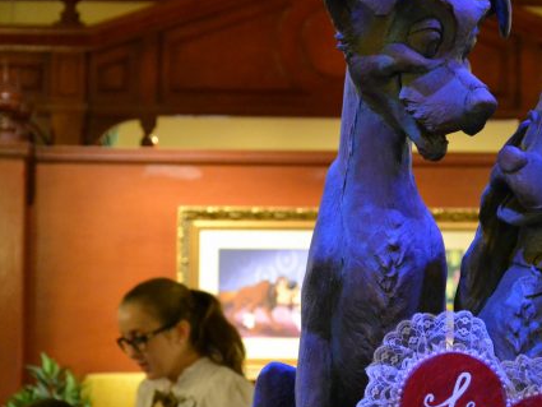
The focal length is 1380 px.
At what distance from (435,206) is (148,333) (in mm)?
2536

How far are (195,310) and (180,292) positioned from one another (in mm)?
87

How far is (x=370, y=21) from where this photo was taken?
4.46 feet

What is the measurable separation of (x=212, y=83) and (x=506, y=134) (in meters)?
1.77

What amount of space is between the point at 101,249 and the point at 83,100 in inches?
32.0

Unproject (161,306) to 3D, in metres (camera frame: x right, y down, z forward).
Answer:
(-0.25, 0.24, 3.18)

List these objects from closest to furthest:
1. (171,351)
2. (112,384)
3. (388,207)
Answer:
(388,207) < (171,351) < (112,384)

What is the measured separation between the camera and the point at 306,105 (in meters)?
6.04

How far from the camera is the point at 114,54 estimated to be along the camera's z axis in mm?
6157

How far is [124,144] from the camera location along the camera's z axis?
24.7ft

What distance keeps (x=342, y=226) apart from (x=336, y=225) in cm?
1

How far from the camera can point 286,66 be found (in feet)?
19.9

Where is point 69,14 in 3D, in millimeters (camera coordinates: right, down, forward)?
(-888, -832, 6182)

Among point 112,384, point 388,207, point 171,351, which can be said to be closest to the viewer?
point 388,207

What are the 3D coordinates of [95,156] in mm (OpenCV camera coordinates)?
(-706, -189, 5605)

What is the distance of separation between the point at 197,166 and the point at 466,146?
2.13 metres

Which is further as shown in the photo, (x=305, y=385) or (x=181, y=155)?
(x=181, y=155)

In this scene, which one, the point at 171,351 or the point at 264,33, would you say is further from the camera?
the point at 264,33

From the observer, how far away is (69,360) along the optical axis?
5540 mm

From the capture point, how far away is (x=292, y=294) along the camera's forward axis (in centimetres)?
548

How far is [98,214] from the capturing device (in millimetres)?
5606

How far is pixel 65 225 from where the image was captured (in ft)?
18.3

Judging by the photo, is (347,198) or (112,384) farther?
(112,384)
